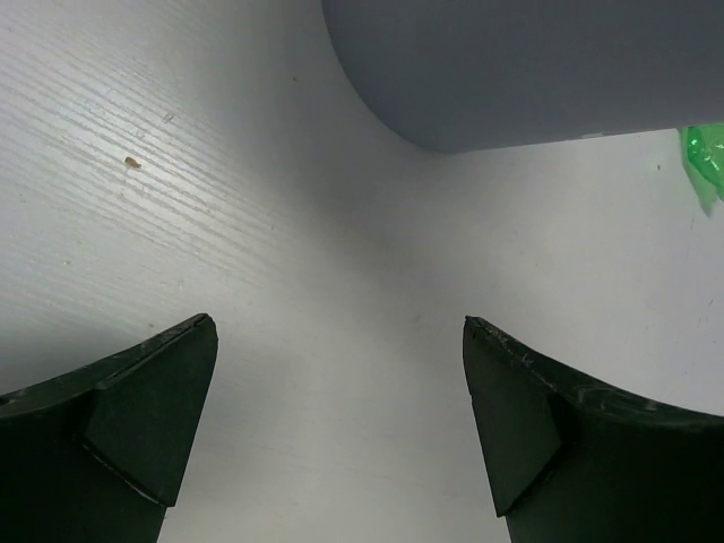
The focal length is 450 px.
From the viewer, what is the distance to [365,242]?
285 millimetres

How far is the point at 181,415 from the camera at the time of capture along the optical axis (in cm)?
12.1

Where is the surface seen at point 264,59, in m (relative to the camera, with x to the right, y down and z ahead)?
(-0.049, -0.118, 0.241)

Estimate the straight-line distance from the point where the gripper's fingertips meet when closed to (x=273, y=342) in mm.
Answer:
115

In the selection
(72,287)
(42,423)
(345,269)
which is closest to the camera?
(42,423)

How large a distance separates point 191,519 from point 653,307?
1.685ft

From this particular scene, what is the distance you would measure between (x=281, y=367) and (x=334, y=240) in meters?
0.082

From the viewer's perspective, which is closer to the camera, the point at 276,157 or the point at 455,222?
the point at 276,157

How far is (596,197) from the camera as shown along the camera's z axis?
1.395ft

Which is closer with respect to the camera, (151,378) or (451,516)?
(151,378)

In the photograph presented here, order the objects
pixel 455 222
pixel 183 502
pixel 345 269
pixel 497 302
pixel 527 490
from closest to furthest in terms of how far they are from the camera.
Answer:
pixel 527 490
pixel 183 502
pixel 345 269
pixel 455 222
pixel 497 302

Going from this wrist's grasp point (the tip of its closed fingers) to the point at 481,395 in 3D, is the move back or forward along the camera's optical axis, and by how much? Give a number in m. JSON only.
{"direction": "back", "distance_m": 0.021}

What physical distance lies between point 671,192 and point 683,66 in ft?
1.459

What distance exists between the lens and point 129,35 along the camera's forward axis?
0.206 m

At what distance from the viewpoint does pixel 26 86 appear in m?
0.186

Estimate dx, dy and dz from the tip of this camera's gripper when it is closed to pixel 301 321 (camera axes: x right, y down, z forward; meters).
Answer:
(-0.025, 0.010, 0.114)

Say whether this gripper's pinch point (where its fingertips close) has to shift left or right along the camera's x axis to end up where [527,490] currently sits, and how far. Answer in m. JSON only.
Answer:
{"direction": "right", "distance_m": 0.042}

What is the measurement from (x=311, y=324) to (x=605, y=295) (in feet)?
1.090

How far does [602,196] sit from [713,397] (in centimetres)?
40.2

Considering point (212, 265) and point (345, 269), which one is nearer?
point (212, 265)

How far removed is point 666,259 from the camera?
0.514 meters

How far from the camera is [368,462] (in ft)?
0.973

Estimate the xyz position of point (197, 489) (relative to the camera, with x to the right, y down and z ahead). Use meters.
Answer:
(-0.084, 0.114, 0.236)

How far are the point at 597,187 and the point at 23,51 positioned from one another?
446mm

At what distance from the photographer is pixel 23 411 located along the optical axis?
0.224 ft

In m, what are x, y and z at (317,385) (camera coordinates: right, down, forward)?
(-0.022, 0.067, 0.271)

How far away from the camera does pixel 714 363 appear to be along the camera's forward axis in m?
0.608
